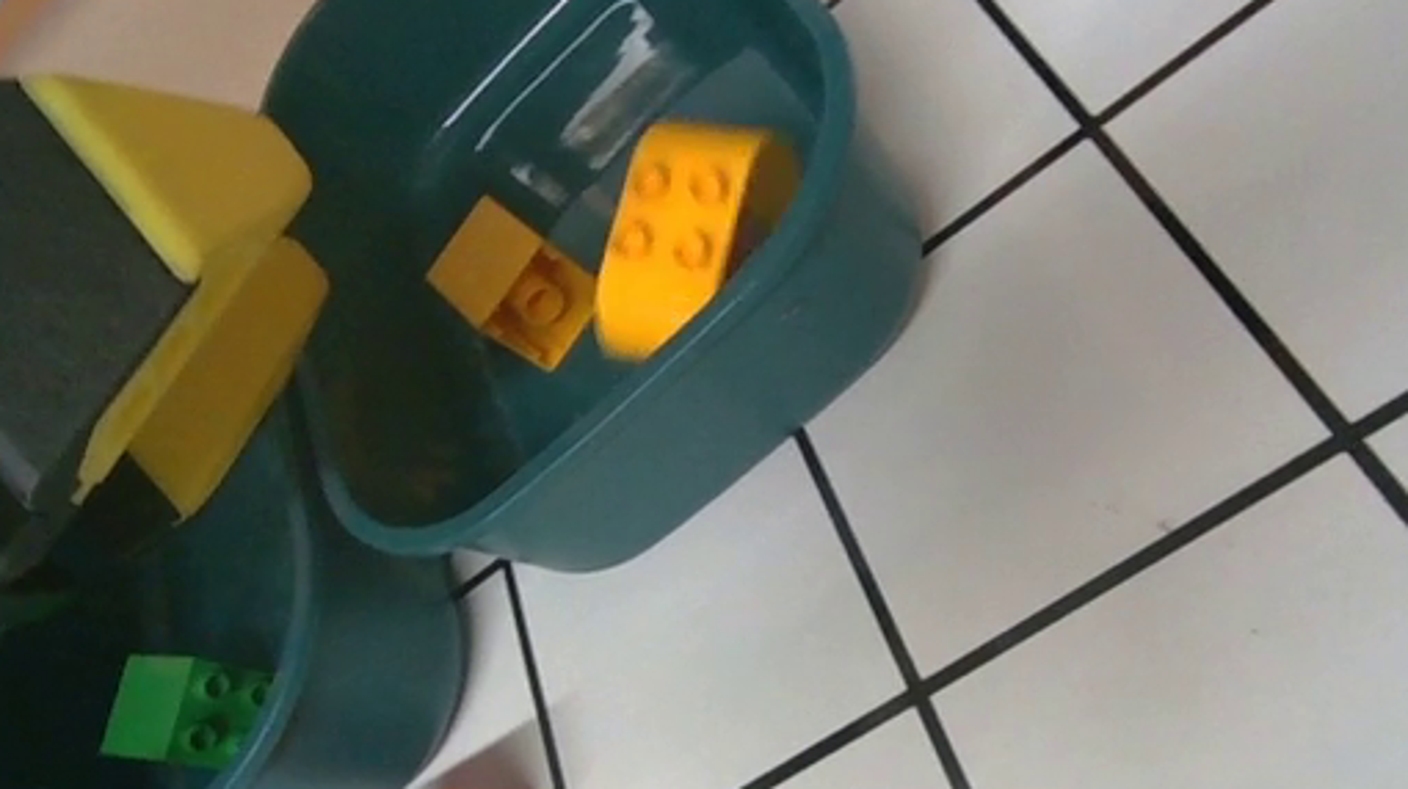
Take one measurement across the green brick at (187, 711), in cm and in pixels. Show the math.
Actual span ~ 3.1 cm
Endpoints: (178, 763), (196, 660)
Apparent span = sqrt((196 - 178)**2 + (763 - 660)**2) = 105 px
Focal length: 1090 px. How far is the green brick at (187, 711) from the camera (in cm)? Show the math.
Distance = focal length * actual span / apparent span = 1090 * 3.1 / 105 = 32.2 cm
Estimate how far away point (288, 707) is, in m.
0.252
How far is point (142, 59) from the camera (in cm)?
46.9
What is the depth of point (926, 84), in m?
0.298
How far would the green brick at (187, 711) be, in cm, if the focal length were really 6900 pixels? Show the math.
Distance = focal length * actual span / apparent span = 6900 * 3.1 / 105 = 203.7 cm
